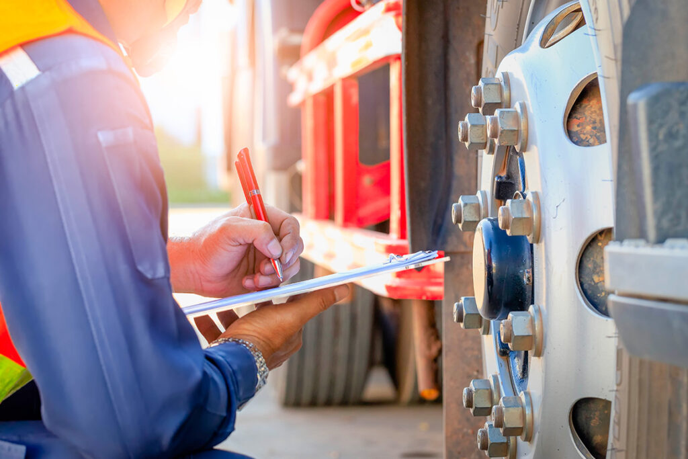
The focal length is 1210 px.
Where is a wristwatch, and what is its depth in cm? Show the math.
Pixel: (255, 355)
Edge pixels: (218, 338), (267, 376)
Size in the image = √((267 - 218)² + (376 - 338)²) = 62 px
Physical size ≈ 6.4 cm
Distance = focal length · physical size / size in the image = 1210 · 6.4 / 62 = 124.9 cm
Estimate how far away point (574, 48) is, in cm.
122.8
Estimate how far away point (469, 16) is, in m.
1.567
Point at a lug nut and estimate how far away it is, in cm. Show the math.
Pixel: (508, 126)
Edge pixels: (494, 114), (526, 141)
Size in the image = √((526 - 494)² + (141 - 114)²) = 42 px
Physical size ≈ 4.4 cm
Distance = focal length · physical size / size in the image = 1210 · 4.4 / 42 = 126.8 cm
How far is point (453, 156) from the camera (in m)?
1.582
